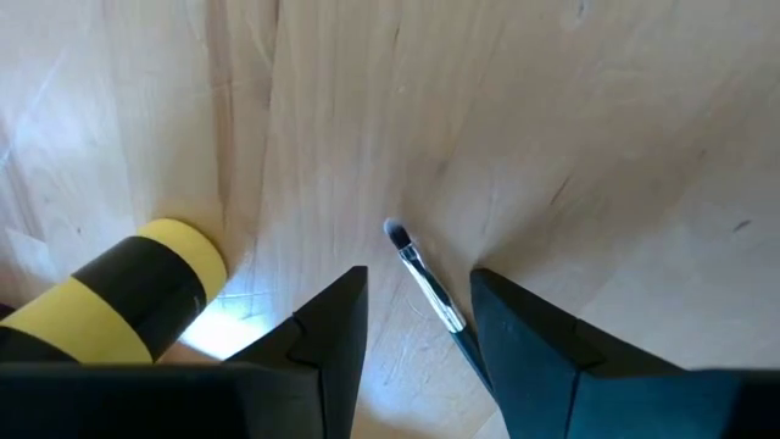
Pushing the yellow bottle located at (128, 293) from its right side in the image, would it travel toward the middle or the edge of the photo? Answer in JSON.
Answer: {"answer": "the edge"}
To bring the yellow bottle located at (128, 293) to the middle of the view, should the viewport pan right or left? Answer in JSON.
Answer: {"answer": "left"}
